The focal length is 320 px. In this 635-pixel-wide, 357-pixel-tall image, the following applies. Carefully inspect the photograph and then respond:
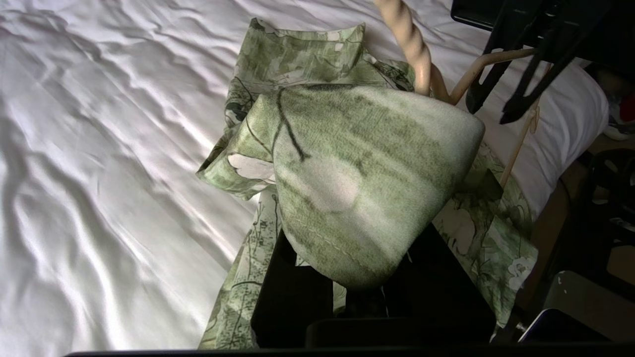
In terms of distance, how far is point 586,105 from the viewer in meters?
0.47

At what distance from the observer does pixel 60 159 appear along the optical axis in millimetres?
332

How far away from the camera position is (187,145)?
362mm

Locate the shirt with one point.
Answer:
[367,163]

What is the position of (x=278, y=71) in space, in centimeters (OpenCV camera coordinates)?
(-4.8, -14.2, 40.4)

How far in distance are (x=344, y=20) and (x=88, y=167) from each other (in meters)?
0.38

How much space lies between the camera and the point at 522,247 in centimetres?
36.5

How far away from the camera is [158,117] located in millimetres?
368

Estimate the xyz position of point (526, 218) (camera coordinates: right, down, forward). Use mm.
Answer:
(260, 44, 390)

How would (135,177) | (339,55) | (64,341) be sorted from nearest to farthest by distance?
(64,341) → (135,177) → (339,55)

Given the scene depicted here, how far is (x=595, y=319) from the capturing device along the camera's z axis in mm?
324

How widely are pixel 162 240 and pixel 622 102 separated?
1.51 meters

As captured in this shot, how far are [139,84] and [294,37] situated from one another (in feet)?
0.67

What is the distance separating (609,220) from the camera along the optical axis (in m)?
0.38

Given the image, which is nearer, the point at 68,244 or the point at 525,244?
the point at 68,244

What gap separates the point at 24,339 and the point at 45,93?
26.0cm

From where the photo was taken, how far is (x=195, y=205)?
0.34 m

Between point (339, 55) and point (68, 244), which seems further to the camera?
point (339, 55)
